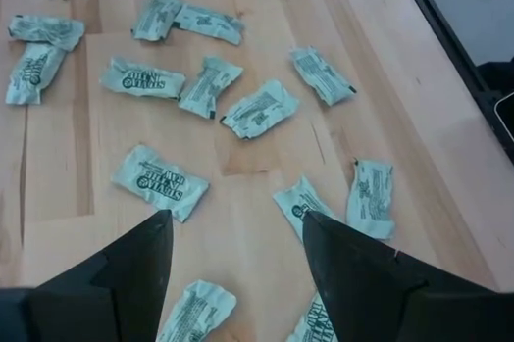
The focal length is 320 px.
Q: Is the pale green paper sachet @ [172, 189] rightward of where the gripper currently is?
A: nope
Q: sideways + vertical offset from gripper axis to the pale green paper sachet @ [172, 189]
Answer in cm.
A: left by 3.6 cm and down by 3.1 cm
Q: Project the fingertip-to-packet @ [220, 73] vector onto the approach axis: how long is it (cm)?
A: 16.6 cm
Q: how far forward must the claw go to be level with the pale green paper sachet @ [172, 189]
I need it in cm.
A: 9.9 cm
